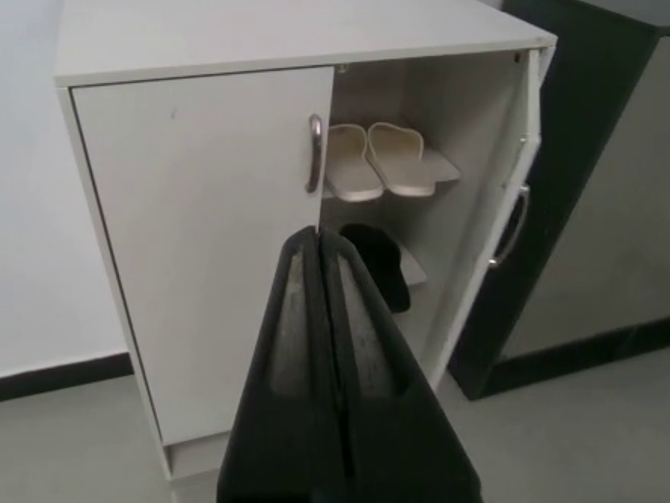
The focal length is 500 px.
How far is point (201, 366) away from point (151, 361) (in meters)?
0.071

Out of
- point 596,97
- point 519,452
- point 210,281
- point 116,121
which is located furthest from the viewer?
point 519,452

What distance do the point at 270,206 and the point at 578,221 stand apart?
47.4 cm

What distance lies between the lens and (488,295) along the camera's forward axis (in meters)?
0.895

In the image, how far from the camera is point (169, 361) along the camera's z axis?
598mm

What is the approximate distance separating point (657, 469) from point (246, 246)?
3.218ft

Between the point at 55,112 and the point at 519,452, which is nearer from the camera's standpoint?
the point at 55,112

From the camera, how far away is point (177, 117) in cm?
40.6

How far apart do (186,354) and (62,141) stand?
1.096 ft

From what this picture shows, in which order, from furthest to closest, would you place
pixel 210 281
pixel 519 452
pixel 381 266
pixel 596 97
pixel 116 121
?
pixel 519 452
pixel 381 266
pixel 596 97
pixel 210 281
pixel 116 121

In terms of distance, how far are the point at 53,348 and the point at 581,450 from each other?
104.6 cm

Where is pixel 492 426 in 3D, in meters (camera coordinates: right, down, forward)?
(0.314, 0.354, 1.021)

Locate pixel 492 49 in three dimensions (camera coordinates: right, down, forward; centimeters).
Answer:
(14.7, -19.1, 48.9)

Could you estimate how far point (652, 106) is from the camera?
0.647m

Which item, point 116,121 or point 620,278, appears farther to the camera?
point 620,278

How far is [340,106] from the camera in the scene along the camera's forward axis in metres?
0.772

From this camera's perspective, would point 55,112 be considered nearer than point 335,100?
Yes

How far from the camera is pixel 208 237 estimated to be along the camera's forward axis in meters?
0.501

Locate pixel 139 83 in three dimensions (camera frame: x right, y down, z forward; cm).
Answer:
(-15.4, -13.2, 37.5)

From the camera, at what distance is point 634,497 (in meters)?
0.974

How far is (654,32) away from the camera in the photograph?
57.9 cm

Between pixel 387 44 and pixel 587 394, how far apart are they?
0.962m

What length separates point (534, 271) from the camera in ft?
2.580
